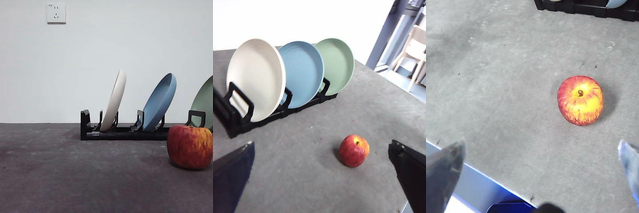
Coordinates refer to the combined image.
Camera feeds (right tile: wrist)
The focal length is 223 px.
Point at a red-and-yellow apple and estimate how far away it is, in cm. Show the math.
Pixel: (580, 99)
Opposite edges: (580, 75), (580, 125)
Size in pixels = 125 - 75 = 50 px
True size ≈ 7.5 cm
Distance = focal length · true size / size in pixels = 223 · 7.5 / 50 = 33.5 cm
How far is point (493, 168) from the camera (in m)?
0.374
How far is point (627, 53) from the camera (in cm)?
40.4
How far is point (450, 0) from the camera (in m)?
0.660
